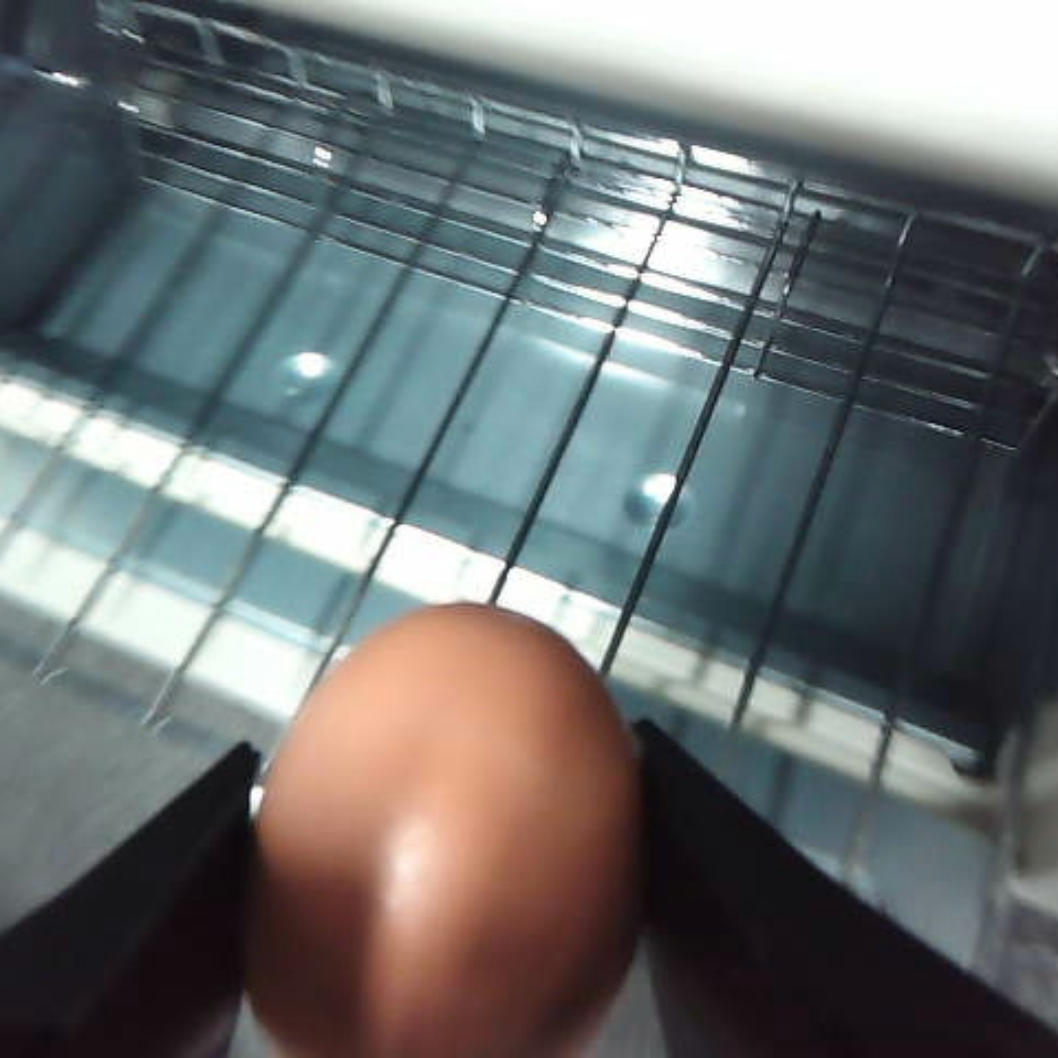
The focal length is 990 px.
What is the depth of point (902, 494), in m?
0.238
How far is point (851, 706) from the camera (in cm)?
20.0
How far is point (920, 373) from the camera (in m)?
0.248
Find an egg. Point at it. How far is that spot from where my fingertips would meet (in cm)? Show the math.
Where the fingertips would meet: pixel (446, 764), depth ≈ 12.3 cm
Egg: pixel (448, 860), depth ≈ 9.1 cm
Ahead = object depth - fingertip depth = 9.1 - 12.3 = -3.2 cm
Right of the fingertips ≈ 0.0 cm
Down from the fingertips ≈ 0.1 cm
Straight-line distance = sqrt(ahead^2 + right^2 + down^2) = sqrt((-3.2)^2 + 0.0^2 + 0.1^2) = 3.2 cm
